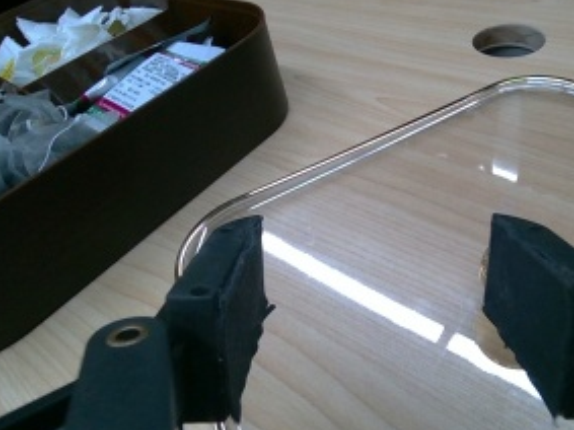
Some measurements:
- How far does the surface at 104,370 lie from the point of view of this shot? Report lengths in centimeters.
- approximately 6.3 cm
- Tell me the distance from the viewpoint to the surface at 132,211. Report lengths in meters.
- approximately 0.239 m
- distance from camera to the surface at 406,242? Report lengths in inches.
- approximately 8.1 in
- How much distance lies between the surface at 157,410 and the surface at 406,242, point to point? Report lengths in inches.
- approximately 6.6 in
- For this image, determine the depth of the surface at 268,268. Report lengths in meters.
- approximately 0.217 m
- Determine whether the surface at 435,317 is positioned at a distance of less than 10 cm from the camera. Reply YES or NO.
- NO
